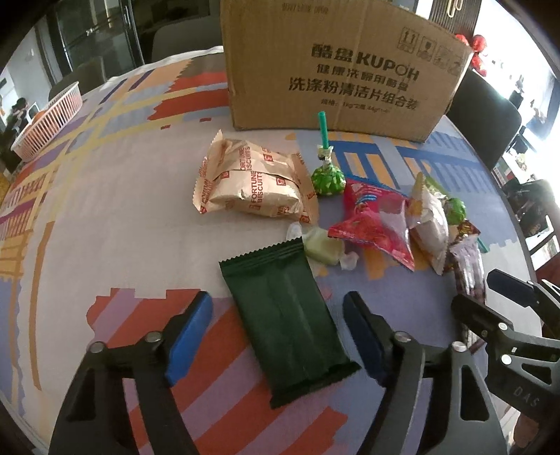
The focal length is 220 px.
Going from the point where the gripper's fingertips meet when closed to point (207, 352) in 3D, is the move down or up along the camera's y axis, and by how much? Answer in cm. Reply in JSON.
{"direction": "down", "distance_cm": 3.3}

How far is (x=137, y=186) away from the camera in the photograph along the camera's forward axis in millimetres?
162

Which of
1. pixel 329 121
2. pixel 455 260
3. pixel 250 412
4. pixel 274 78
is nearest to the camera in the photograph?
pixel 250 412

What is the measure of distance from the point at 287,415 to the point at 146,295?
0.383 feet

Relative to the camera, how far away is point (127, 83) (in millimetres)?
317

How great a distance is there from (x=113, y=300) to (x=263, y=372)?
0.115 meters

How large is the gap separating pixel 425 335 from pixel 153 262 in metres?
0.196

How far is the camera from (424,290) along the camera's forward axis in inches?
5.01

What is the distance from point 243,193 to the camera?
0.395ft

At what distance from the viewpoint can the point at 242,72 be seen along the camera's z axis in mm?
133

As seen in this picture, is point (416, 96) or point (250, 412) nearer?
point (250, 412)

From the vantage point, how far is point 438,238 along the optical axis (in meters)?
0.120

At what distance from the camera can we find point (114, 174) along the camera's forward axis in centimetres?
17.1

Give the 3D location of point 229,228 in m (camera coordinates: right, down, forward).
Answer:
(-0.033, -0.006, 0.145)

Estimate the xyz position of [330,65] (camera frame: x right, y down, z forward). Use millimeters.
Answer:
(43, -138, 128)

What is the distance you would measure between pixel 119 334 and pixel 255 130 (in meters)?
0.211

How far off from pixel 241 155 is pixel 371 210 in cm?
8.5

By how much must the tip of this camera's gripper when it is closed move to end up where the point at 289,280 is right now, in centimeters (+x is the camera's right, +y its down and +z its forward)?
(0.7, -1.0, -0.7)

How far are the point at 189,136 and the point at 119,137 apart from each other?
120 mm

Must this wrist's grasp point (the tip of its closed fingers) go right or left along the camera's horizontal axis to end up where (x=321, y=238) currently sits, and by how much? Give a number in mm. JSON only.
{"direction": "right", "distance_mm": 28}

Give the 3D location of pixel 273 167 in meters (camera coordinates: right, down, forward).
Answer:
(-0.002, -0.044, 0.129)

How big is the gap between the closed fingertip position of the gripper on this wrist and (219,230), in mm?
58

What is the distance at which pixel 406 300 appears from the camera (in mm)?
124

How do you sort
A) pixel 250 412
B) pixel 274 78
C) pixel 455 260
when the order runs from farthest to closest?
pixel 274 78
pixel 455 260
pixel 250 412

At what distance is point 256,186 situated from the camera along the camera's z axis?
12.3 cm

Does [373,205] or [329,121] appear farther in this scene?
[329,121]
